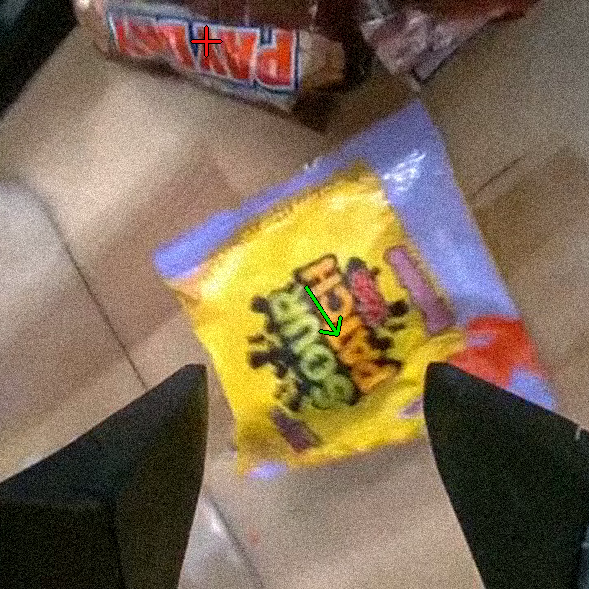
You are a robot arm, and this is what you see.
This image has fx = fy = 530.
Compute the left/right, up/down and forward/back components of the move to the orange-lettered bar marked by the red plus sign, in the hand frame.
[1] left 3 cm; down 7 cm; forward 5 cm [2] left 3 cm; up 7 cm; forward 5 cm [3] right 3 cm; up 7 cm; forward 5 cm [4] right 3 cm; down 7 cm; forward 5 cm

[2] left 3 cm; up 7 cm; forward 5 cm

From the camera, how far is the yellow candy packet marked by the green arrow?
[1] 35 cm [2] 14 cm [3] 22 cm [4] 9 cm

[2] 14 cm

